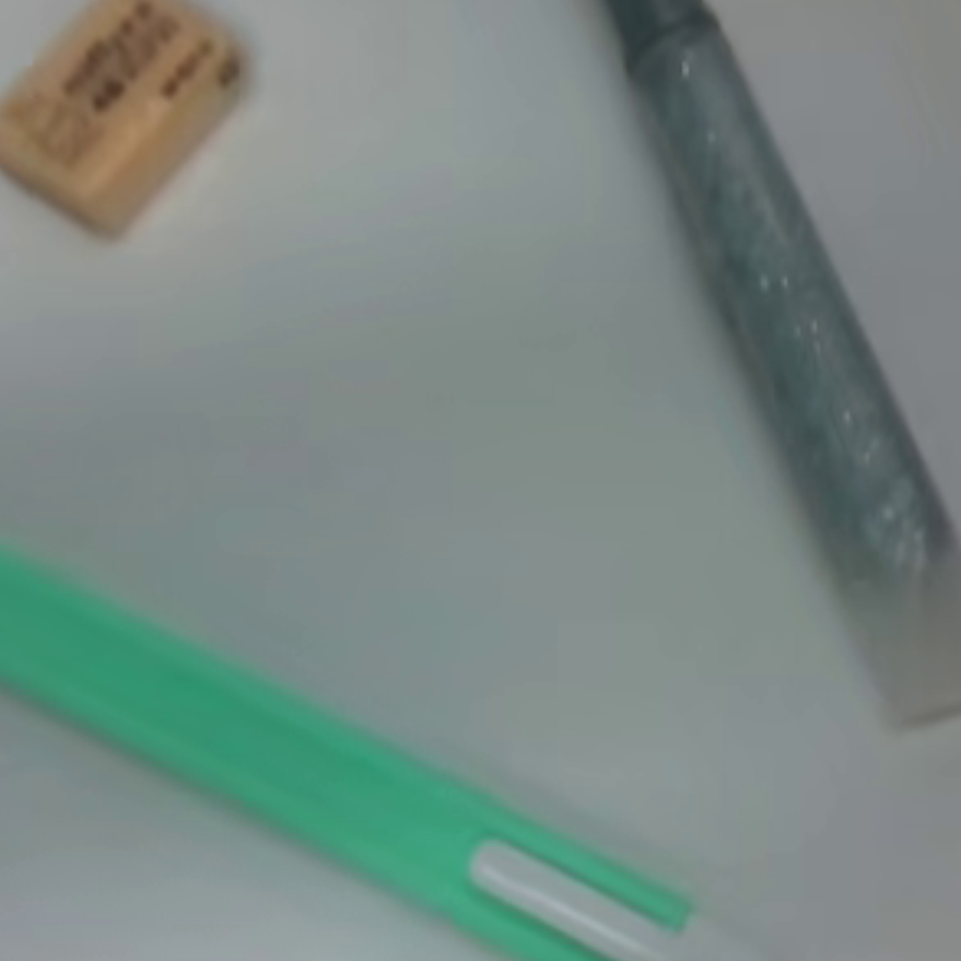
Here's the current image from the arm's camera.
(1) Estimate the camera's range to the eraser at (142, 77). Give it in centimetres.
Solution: 26.8 centimetres
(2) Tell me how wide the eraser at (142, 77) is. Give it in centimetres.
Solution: 2.3 centimetres
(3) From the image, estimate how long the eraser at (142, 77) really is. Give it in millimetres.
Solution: 33 millimetres
